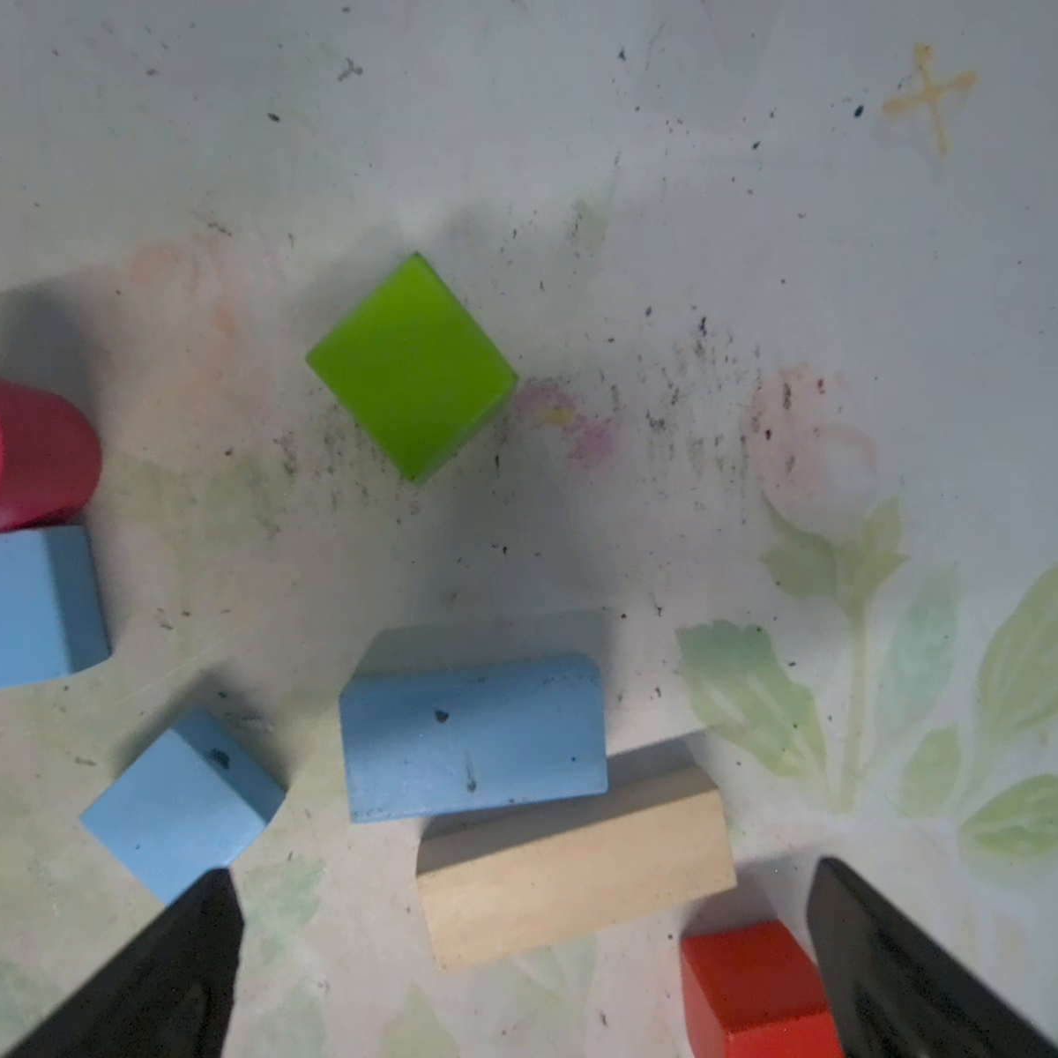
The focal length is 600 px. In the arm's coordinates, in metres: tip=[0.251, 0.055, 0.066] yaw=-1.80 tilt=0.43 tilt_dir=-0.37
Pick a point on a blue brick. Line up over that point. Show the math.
Blue brick: at (473, 739)
Where the gripper would land: (502, 772)
Offset right in the picture ≈ -0.007 m
Offset up in the picture ≈ 0.008 m
Picture right, in the arm's axes = (cos(yaw), sin(yaw)) = (cos(-1.80), sin(-1.80)) = (-0.227, -0.974)
Picture up, in the arm's axes = (-sin(yaw), cos(yaw)) = (0.974, -0.227)
Move = offset right × picture right + offset up × picture up = -0.007 × (-0.227, -0.974) + 0.008 × (0.974, -0.227) = (0.009, 0.005) m
Target = tip + move = (0.251, 0.055) + (0.009, 0.005) = (0.260, 0.060) m
Distance to move = √(0.009² + 0.005²) = 0.010 m
Lined up before moving (within 0.02 m)? 0.010 < 0.02, so yes
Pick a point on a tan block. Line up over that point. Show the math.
Tan block: at (573, 864)
Where the gripper would land: (502, 772)
Offset right in the picture ≈ 0.017 m
Offset up in the picture ≈ -0.022 m
Picture right, in the arm's axes = (cos(yaw), sin(yaw)) = (cos(-1.80), sin(-1.80)) = (-0.227, -0.974)
Picture up, in the arm's axes = (-sin(yaw), cos(yaw)) = (0.974, -0.227)
Move = offset right × picture right + offset up × picture up = 0.017 × (-0.227, -0.974) + (-0.022) × (0.974, -0.227) = (-0.025, -0.012) m
Target = tip + move = (0.251, 0.055) + (-0.025, -0.012) = (0.226, 0.043) m
Distance to move = √((-0.025)² + (-0.012)²) = 0.028 m
Lined up before moving (within 0.02 m)? 0.028 ≥ 0.02, so no
